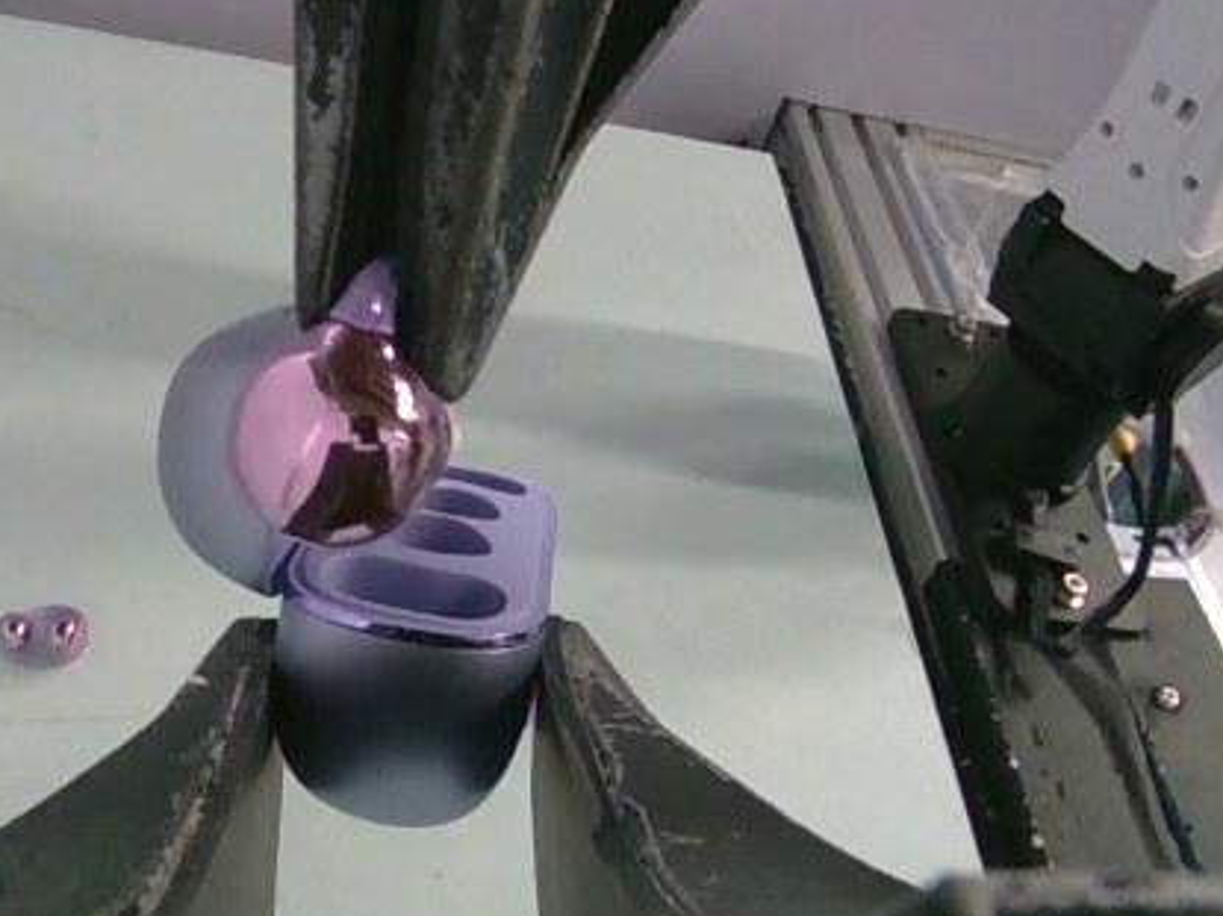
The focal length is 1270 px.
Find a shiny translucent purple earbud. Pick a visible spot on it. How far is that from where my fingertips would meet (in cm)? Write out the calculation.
Where the fingertips would meet: pixel (420, 650), depth: about 14.9 cm
Shiny translucent purple earbud: pixel (343, 428), depth: about 11.2 cm
Ahead = object depth - fingertip depth = 11.2 - 14.9 = -3.7 cm
Right of the fingertips: about -0.6 cm
Down from the fingertips: about -2.4 cm
Straight-line distance = sqrt(ahead^2 + right^2 + down^2) = sqrt((-3.7)^2 + (-0.6)^2 + (-2.4)^2) = 4.5 cm
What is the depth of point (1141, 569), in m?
0.531
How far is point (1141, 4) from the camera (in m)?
0.751
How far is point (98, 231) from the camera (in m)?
0.585
